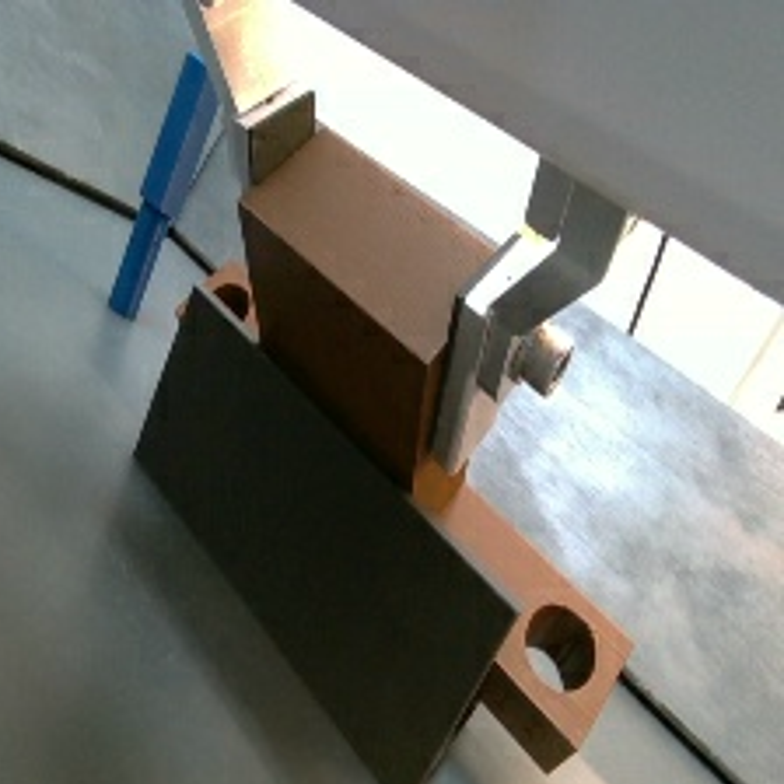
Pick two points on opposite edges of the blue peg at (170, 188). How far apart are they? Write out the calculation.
Actual span ≈ 2.1 cm
Opposite edges: (144, 180), (187, 194)
Span in the image = sqrt((187 - 144)^2 + (194 - 180)^2) = 45 px
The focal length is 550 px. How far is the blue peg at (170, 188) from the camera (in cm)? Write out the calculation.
Distance from the camera = focal length * actual span / span in the image = 550 * 2.1 / 45 = 25.7 cm
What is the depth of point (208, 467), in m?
0.168
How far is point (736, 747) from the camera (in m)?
0.295
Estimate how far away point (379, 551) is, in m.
0.139
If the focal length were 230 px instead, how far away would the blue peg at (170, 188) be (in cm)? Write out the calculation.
Distance from the camera = focal length * actual span / span in the image = 230 * 2.1 / 45 = 10.7 cm
